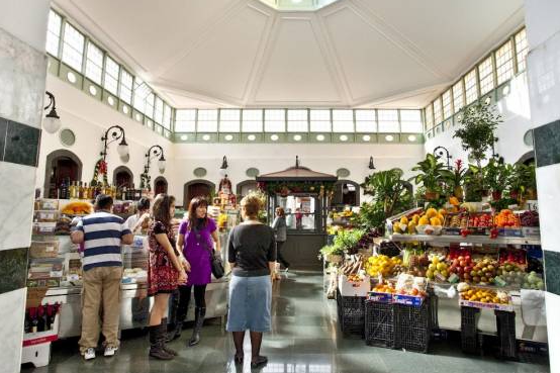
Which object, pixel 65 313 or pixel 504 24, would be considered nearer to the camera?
pixel 65 313

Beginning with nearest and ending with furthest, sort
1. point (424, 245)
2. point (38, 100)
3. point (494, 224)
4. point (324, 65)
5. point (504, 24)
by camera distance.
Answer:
point (38, 100) → point (494, 224) → point (424, 245) → point (504, 24) → point (324, 65)

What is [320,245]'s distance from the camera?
1000cm

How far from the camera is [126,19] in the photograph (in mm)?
9653

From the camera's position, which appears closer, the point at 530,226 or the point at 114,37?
the point at 530,226

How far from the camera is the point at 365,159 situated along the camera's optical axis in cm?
1528

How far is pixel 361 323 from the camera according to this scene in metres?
4.30

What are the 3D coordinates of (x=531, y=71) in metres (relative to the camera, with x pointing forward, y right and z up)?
(1.39, 1.02, 0.47)

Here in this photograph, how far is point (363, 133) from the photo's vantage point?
1559cm

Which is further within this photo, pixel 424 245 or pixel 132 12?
pixel 132 12

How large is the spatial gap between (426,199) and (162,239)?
336cm

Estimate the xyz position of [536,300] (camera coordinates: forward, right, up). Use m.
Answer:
(3.47, 2.51, -1.12)

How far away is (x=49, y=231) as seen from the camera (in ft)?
13.2

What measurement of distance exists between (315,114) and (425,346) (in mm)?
13161

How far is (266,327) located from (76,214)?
268 centimetres

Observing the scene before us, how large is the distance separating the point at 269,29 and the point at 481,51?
6643 mm

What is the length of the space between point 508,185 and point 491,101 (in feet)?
23.3

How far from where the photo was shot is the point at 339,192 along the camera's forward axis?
43.2ft

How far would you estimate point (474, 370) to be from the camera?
3278mm

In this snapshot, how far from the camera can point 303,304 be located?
5.84 meters

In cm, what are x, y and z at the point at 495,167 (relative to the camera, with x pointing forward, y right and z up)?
(454, 280, 25)

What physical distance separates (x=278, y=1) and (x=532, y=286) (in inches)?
438

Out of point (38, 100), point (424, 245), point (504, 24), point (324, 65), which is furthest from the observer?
point (324, 65)
